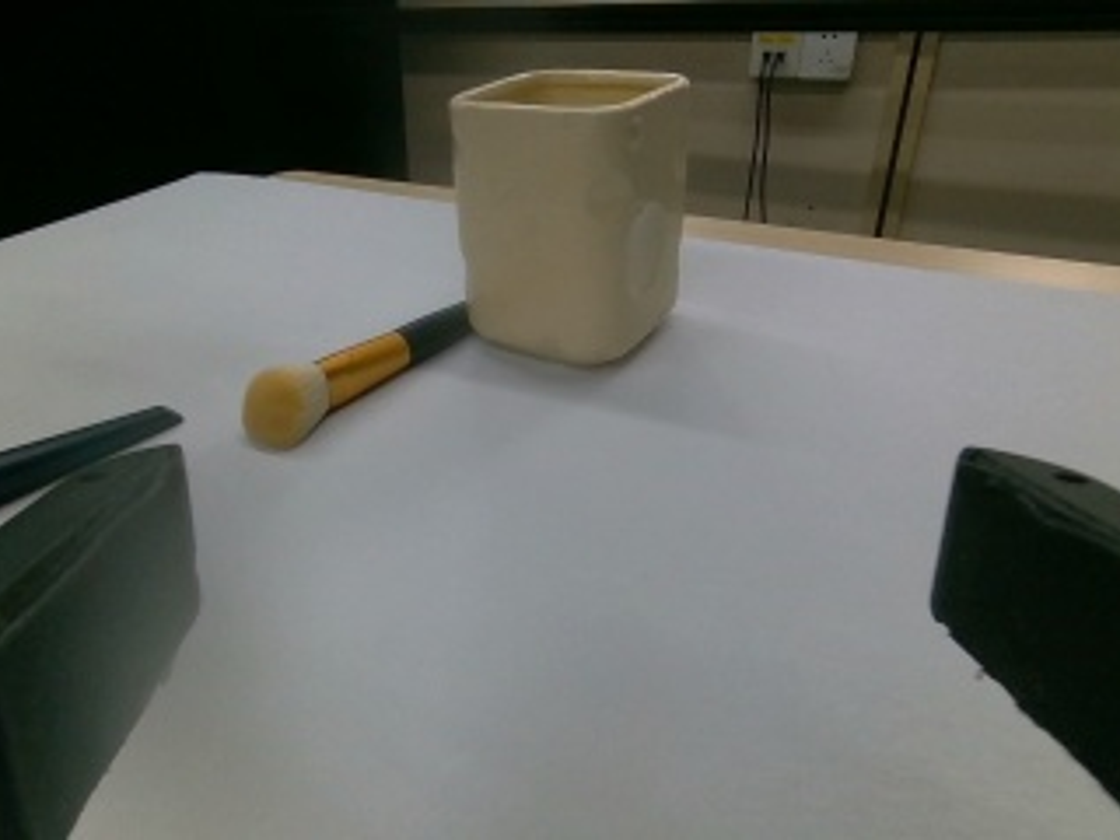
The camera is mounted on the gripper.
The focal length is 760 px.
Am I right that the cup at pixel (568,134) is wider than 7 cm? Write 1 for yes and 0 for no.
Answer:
1
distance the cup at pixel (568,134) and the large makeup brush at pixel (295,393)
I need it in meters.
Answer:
Best guess: 0.139 m.
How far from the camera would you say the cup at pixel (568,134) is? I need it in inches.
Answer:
10.8 in or so.
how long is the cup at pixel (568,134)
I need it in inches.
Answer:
close to 5.3 in
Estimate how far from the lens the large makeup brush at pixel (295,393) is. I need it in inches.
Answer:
Looks like 11.4 in.
